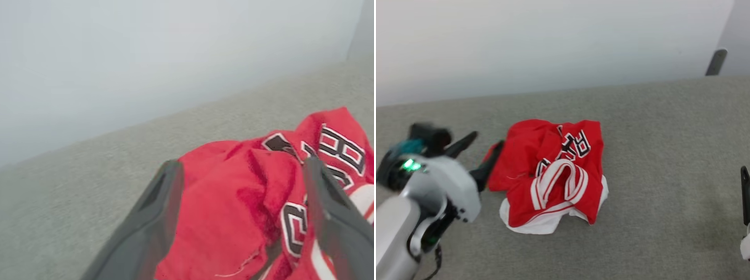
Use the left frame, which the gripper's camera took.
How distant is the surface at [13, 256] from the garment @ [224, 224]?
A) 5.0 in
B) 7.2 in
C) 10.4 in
B
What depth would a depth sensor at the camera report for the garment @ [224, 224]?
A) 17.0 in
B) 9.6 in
B
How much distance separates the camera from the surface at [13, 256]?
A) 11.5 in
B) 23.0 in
A
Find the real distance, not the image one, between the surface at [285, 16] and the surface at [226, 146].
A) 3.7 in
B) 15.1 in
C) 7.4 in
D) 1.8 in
B
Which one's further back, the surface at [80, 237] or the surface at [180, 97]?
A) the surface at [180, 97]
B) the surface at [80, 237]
A
